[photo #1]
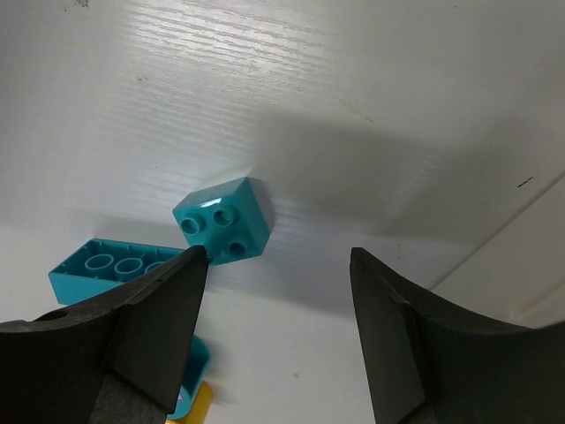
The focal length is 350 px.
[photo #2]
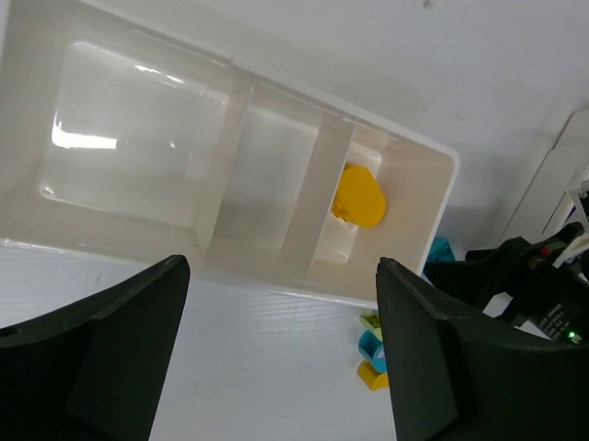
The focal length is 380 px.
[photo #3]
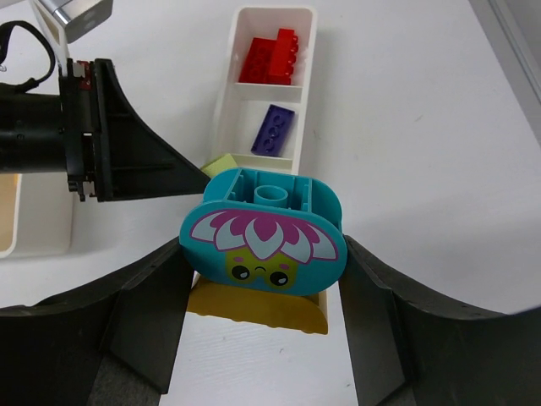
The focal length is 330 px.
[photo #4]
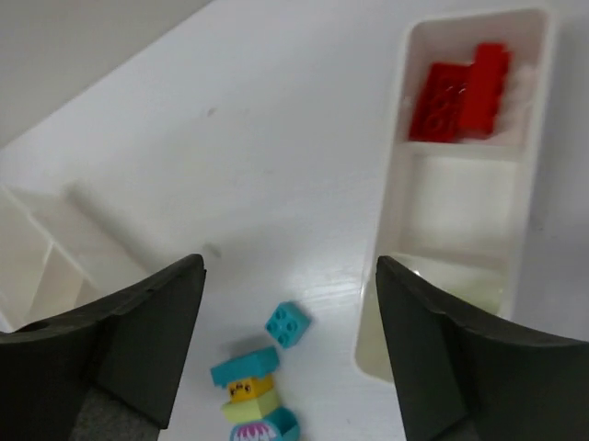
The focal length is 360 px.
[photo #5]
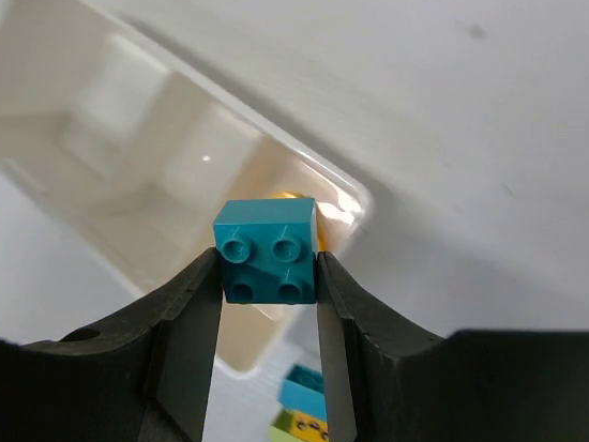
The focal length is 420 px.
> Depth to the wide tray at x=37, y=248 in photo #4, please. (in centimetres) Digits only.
57.6
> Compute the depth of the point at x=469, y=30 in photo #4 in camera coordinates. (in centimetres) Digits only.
25.4
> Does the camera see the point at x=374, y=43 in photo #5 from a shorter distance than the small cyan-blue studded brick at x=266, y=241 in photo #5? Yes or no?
No.
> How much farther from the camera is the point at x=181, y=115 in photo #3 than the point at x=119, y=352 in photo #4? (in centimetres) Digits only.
35.3
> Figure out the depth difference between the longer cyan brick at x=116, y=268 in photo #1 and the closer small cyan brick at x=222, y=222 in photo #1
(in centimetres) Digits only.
2.4
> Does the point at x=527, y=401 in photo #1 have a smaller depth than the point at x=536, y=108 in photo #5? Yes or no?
Yes.
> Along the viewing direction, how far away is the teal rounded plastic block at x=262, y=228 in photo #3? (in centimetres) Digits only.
11.7
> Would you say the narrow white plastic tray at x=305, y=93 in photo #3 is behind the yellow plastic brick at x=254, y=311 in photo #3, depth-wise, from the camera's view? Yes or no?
Yes.
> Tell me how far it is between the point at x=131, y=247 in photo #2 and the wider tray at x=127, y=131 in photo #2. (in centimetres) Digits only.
9.9
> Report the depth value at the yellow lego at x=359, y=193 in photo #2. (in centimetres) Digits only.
35.0
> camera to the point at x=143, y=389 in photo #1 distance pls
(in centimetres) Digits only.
8.8
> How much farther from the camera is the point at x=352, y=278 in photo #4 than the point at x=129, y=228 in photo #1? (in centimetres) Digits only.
15.4
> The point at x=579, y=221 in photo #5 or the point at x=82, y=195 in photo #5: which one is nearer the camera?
point at x=579, y=221 in photo #5
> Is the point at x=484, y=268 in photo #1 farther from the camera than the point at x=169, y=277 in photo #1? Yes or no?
Yes.
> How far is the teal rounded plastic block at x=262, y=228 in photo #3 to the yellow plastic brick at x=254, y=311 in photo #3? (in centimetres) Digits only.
4.1
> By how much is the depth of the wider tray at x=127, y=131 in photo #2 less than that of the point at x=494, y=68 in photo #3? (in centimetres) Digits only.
9.3
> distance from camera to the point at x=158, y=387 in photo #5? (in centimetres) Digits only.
7.3
